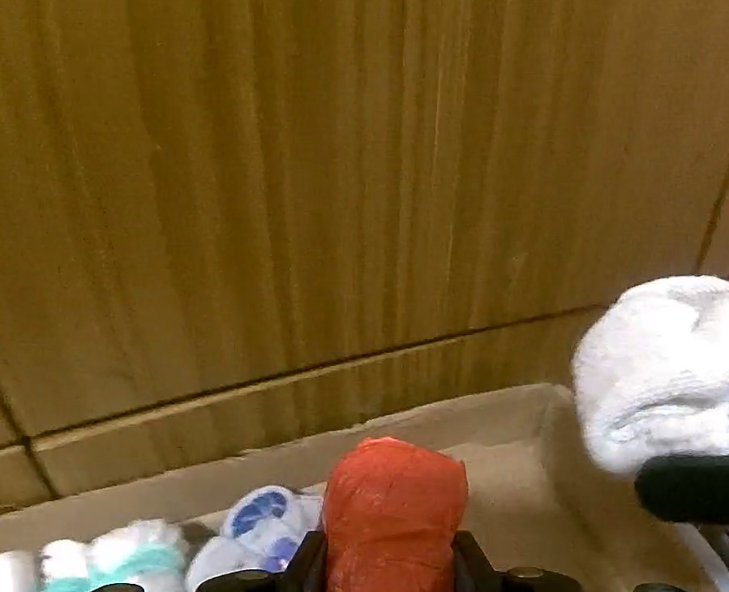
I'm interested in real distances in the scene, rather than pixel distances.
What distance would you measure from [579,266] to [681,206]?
0.220 ft

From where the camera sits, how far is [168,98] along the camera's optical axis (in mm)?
163

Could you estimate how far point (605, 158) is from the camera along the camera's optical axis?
240 mm

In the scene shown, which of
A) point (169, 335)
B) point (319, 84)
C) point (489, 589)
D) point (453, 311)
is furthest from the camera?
point (453, 311)

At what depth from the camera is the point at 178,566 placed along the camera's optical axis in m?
0.209

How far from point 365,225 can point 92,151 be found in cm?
9.7

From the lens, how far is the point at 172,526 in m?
0.222

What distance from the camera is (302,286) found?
220 millimetres

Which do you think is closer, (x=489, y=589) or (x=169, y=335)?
(x=489, y=589)

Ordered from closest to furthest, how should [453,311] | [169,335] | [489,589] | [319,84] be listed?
[489,589], [319,84], [169,335], [453,311]

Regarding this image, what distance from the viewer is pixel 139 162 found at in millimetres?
171

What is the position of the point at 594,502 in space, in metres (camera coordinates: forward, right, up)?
(0.240, 0.101, -0.087)

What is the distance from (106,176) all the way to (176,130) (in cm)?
2.5

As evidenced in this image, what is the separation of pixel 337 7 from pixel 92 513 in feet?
0.703

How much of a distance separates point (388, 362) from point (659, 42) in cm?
17.8

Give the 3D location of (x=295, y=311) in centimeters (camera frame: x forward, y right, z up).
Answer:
(22.5, -2.5, -0.6)

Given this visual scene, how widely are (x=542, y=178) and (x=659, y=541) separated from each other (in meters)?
0.154

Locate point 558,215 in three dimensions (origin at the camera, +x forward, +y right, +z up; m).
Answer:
(0.249, 0.081, 0.036)

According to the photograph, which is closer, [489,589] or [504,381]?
[489,589]

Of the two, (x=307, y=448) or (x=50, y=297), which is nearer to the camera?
(x=50, y=297)

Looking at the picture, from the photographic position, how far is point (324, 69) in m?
0.176

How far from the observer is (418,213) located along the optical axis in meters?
0.222

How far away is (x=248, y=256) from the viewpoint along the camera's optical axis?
20.5cm
